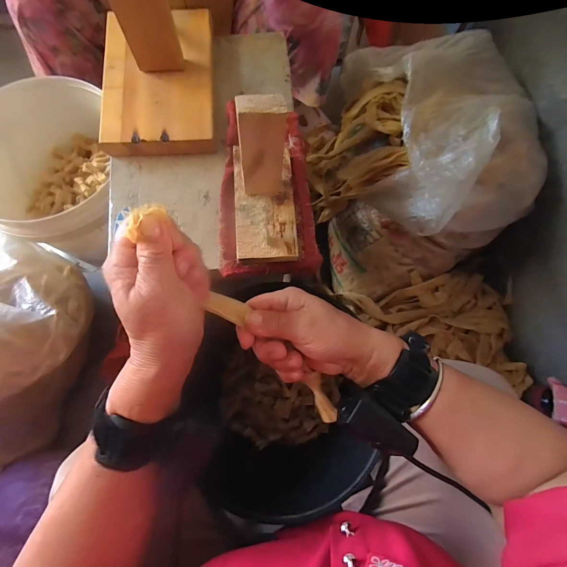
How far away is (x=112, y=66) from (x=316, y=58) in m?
0.317

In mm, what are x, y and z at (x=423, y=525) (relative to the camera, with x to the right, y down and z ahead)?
(165, 285, 355)

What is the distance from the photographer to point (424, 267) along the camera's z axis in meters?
0.595

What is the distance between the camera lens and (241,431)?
0.595m

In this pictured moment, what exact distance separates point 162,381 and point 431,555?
0.244 meters

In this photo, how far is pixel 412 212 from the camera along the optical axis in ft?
1.666

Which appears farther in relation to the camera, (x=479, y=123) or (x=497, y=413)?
(x=479, y=123)

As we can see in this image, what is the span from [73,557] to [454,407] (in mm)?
294

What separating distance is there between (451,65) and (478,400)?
53.1 centimetres

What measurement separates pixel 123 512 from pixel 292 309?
0.638 feet

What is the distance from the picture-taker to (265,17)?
0.486 metres

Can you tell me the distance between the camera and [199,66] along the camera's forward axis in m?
0.383

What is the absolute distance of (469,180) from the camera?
0.438 meters

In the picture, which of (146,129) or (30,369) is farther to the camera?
(30,369)

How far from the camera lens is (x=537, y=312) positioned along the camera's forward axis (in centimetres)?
56.5

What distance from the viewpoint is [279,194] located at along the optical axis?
355 millimetres

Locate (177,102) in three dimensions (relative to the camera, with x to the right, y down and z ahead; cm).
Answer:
(-13.2, -22.4, 37.3)

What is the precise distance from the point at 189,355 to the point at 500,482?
0.859ft

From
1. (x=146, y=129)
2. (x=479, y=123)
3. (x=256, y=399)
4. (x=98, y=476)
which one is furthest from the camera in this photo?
(x=256, y=399)

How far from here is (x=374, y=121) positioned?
53.4 centimetres

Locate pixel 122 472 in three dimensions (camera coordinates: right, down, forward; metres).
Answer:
(-0.115, 0.135, 0.216)

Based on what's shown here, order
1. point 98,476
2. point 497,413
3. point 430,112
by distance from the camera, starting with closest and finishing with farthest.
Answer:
point 98,476 → point 497,413 → point 430,112

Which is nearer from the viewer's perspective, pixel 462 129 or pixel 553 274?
pixel 462 129
